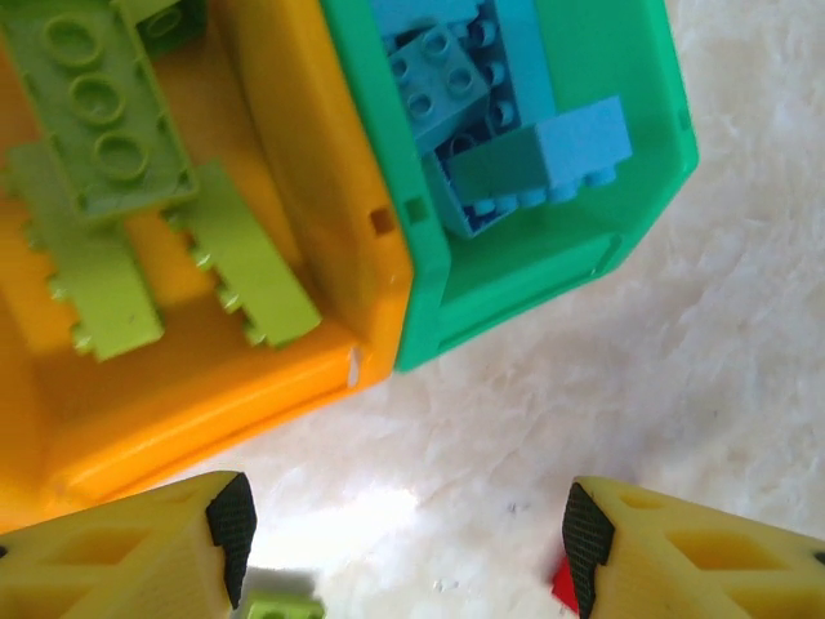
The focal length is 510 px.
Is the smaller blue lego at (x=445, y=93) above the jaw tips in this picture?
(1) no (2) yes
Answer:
(2) yes
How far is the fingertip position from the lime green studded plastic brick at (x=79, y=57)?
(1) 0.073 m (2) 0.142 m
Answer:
(2) 0.142 m
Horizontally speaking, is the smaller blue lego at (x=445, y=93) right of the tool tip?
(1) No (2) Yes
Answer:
(2) Yes
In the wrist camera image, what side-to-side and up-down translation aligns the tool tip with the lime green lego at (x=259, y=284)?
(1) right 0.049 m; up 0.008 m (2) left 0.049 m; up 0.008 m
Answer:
(2) left 0.049 m; up 0.008 m
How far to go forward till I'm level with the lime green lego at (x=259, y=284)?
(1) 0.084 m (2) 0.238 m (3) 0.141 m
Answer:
(1) 0.084 m
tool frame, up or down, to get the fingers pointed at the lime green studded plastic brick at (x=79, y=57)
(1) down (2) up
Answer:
(2) up
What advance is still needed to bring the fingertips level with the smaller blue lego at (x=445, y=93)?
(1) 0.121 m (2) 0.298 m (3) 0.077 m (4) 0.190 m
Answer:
(1) 0.121 m
